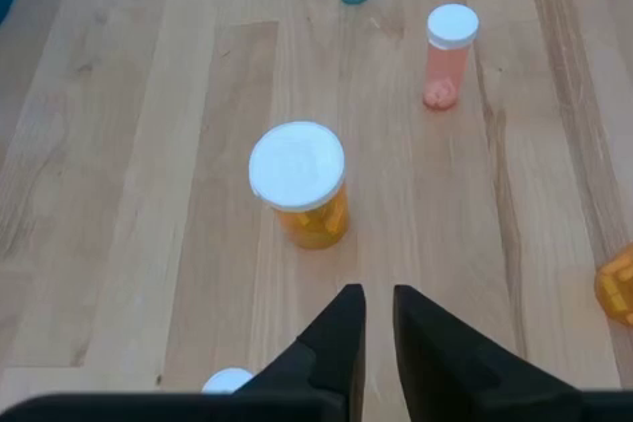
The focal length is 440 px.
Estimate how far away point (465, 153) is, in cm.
26.6
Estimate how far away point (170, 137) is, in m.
0.293
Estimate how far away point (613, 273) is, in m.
0.213
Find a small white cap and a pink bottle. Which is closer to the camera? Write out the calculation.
Small white cap: at (297, 164), depth ≈ 19.7 cm
Pink bottle: at (451, 23), depth ≈ 22.7 cm
Compare the depths: 19.7 < 22.7
Closer: small white cap
